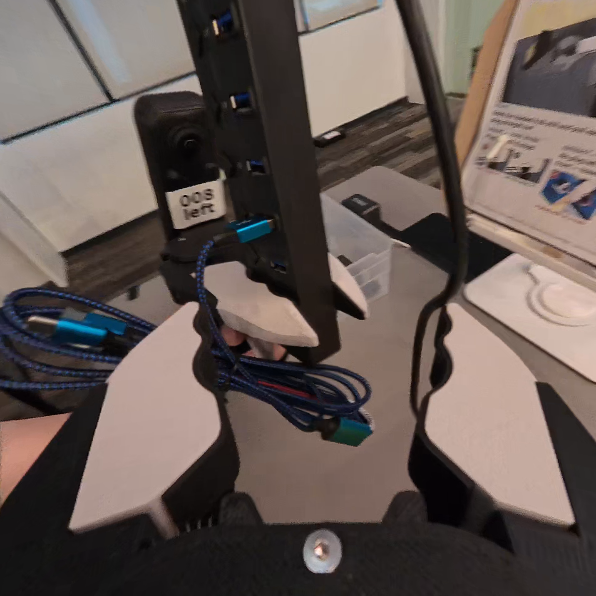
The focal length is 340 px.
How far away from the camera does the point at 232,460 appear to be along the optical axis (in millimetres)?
75

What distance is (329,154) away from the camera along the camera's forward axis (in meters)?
2.894

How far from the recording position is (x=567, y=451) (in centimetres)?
6.2

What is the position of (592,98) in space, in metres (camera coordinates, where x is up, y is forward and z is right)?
(0.174, 0.282, 0.259)

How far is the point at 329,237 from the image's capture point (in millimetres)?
668

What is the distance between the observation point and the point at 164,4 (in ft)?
7.632

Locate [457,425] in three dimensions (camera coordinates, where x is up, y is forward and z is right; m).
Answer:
(-0.029, 0.070, 0.036)

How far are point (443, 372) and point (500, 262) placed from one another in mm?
522

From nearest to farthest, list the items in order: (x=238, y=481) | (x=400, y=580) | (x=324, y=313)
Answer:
(x=400, y=580), (x=324, y=313), (x=238, y=481)

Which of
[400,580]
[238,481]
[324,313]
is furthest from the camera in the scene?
[238,481]

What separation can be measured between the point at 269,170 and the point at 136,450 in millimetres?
104

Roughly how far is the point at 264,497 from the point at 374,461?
13.0cm

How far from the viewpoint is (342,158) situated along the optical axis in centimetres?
276.7

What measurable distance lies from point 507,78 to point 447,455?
42.5 cm

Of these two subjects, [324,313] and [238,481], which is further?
[238,481]

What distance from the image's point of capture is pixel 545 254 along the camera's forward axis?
32.1 cm

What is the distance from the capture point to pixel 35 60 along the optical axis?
220.0cm

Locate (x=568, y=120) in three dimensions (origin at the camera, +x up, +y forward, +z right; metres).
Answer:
(0.164, 0.300, 0.253)

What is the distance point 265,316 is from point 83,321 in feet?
0.232

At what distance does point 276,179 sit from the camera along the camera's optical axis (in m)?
0.134

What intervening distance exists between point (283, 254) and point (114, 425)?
0.097 metres
